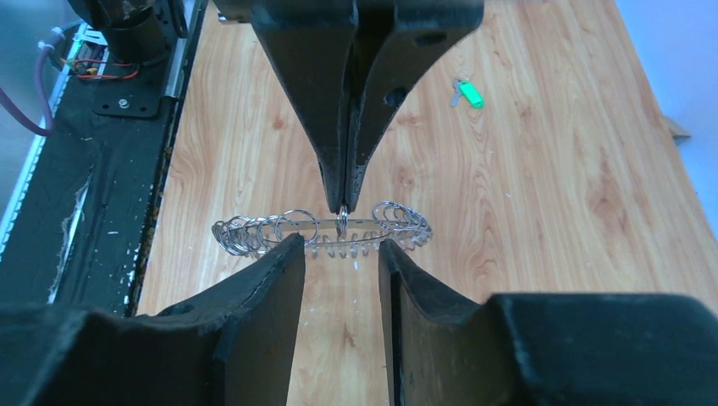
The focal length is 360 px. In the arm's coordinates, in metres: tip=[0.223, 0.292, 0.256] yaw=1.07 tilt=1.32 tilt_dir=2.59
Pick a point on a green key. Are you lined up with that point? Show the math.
Green key: at (468, 93)
Where the gripper would land if lowered straight down: (303, 319)
Offset right in the picture ≈ 0.213 m
Offset up in the picture ≈ 0.311 m
Picture right, in the arm's axes = (cos(yaw), sin(yaw)) = (cos(1.07), sin(1.07)) = (0.480, 0.877)
Picture up, in the arm's axes = (-sin(yaw), cos(yaw)) = (-0.877, 0.480)
Move = offset right × picture right + offset up × picture up = 0.213 × (0.480, 0.877) + 0.311 × (-0.877, 0.480) = (-0.171, 0.336) m
New position = tip + move = (0.223, 0.292) + (-0.171, 0.336) = (0.052, 0.628) m
Distance to move = √((-0.171)² + 0.336²) = 0.377 m
Lined up (within 0.02 m)? 0.377 ≥ 0.02, so no
